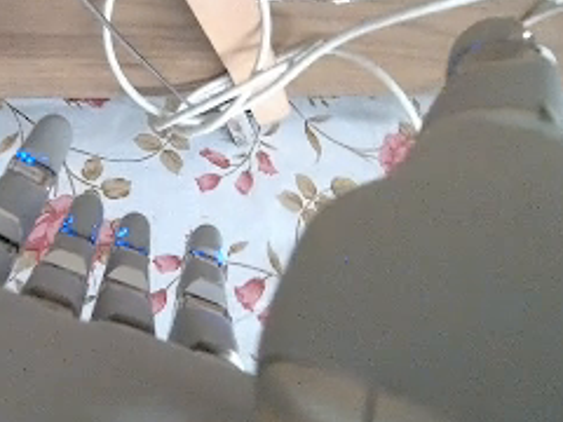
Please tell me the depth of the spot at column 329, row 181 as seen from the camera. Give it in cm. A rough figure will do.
43 cm
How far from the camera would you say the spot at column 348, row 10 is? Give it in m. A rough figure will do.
0.37 m
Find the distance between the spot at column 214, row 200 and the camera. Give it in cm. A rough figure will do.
38 cm
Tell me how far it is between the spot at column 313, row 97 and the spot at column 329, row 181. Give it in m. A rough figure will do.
0.07 m
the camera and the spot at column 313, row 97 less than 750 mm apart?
yep
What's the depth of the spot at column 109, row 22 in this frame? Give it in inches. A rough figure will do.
12 in
